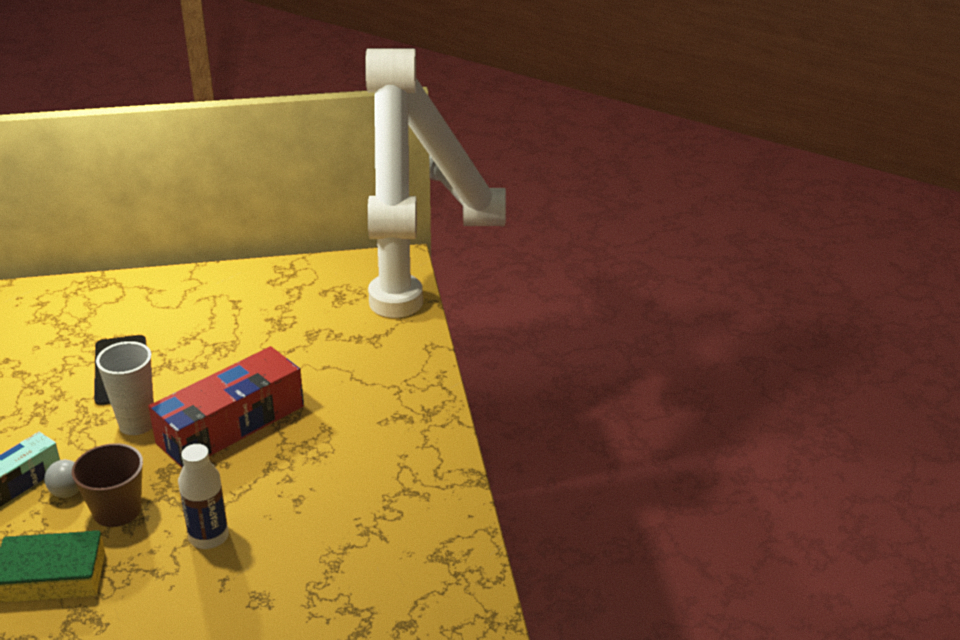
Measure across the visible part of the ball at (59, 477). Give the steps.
Actual size ≈ 4.7 cm
Endpoints: (57, 461), (63, 497)
Size in the image = sqrt((63 - 57)^2 + (497 - 461)^2) = 36 px
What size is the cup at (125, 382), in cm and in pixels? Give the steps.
Actual size ≈ 12.5 cm
Endpoints: (123, 342), (129, 434)
Size in the image = sqrt((129 - 123)^2 + (434 - 342)^2) = 92 px
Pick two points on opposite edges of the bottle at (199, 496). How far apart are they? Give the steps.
Actual size ≈ 4.9 cm
Endpoints: (181, 500), (222, 493)
Size in the image = sqrt((222 - 181)^2 + (500 - 493)^2) = 42 px
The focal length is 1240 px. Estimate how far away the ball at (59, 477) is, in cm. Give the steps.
Distance from the camera = focal length * actual size / size in the image = 1240 * 4.7 / 36 = 161.9 cm
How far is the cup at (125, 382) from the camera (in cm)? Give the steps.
Distance from the camera = focal length * actual size / size in the image = 1240 * 12.5 / 92 = 168.5 cm
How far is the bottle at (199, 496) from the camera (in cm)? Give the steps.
Distance from the camera = focal length * actual size / size in the image = 1240 * 4.9 / 42 = 144.7 cm
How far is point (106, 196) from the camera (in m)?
1.979
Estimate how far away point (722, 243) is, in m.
3.319
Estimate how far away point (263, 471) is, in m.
1.635
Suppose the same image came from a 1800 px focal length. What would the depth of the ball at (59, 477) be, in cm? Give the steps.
Distance from the camera = focal length * actual size / size in the image = 1800 * 4.7 / 36 = 235.0 cm
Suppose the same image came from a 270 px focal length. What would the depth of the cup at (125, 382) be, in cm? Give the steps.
Distance from the camera = focal length * actual size / size in the image = 270 * 12.5 / 92 = 36.7 cm
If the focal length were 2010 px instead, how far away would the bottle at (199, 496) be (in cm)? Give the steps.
Distance from the camera = focal length * actual size / size in the image = 2010 * 4.9 / 42 = 234.5 cm
